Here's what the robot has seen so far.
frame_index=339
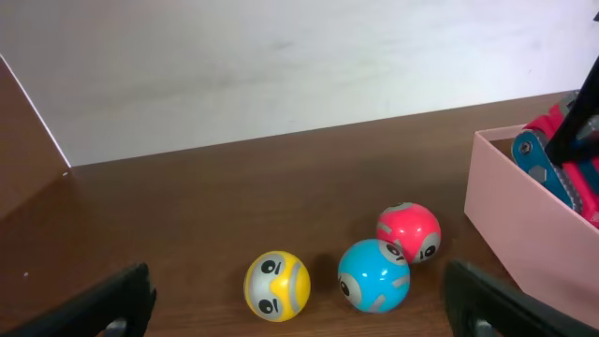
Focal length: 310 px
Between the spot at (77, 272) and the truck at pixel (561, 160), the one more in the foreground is the truck at pixel (561, 160).
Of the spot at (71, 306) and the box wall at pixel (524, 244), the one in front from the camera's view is the spot at (71, 306).
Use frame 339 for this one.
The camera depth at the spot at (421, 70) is 570 millimetres.
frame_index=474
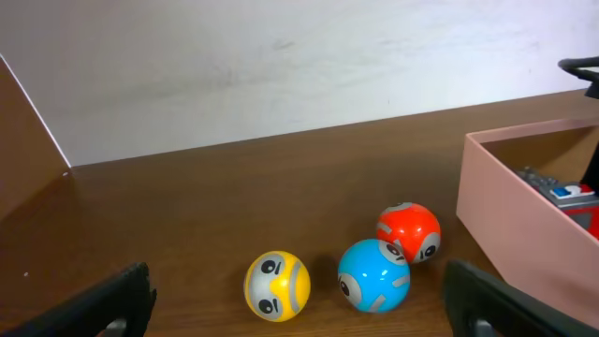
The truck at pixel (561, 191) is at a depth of 256 millimetres.
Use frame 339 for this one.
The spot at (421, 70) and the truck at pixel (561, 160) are 389 millimetres apart.
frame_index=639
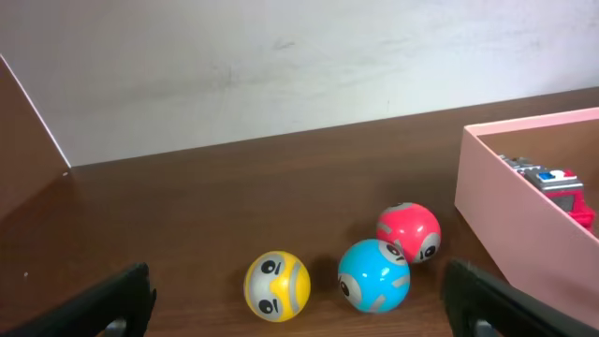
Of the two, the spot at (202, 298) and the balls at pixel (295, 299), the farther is the spot at (202, 298).
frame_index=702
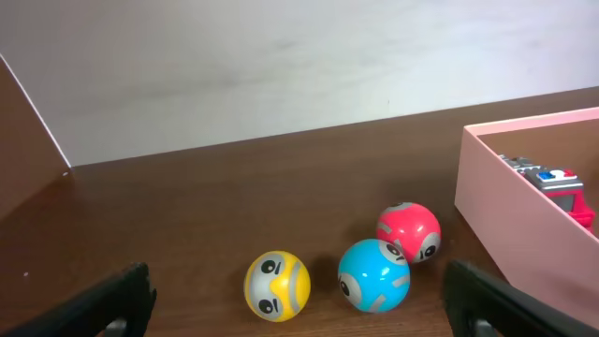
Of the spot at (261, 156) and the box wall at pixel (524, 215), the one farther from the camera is the spot at (261, 156).
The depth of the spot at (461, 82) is 579 millimetres.
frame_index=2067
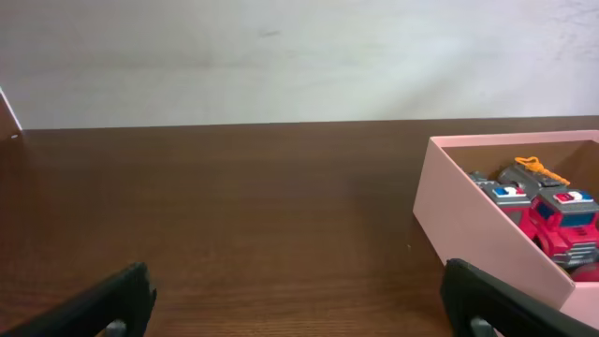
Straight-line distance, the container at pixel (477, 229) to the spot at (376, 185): 183 millimetres.
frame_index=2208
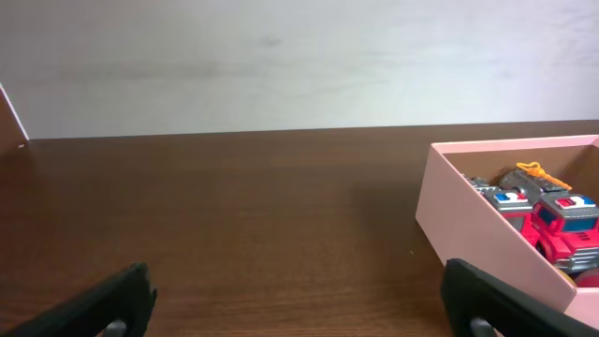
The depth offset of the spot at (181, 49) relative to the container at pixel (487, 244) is 302 millimetres.
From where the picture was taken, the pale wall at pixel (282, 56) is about 549 millimetres away.
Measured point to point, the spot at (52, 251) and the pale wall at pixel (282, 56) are 439 millimetres apart.
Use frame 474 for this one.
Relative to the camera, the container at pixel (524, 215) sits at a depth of 231 millimetres.
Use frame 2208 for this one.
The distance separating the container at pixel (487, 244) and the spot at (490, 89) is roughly 465 millimetres.
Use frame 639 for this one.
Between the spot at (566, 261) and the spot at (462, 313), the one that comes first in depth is the spot at (462, 313).
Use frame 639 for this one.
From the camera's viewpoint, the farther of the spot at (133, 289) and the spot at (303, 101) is the spot at (303, 101).
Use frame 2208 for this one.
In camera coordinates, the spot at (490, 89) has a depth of 586 millimetres.
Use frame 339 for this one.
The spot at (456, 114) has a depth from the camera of 576 millimetres.
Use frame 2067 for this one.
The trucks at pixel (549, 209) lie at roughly 276 millimetres from the camera.
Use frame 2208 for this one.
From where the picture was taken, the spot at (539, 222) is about 288 millimetres away.
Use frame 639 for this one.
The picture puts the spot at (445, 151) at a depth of 465 millimetres.
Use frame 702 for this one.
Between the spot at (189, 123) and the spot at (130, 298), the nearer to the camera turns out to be the spot at (130, 298).
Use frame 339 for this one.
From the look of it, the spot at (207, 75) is 581 millimetres from the camera.
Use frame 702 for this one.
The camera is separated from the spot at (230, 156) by 585 millimetres.
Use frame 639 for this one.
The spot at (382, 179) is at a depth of 431 millimetres.
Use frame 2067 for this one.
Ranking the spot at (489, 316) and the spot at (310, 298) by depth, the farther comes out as the spot at (310, 298).
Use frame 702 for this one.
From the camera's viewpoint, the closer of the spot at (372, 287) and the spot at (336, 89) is the spot at (372, 287).
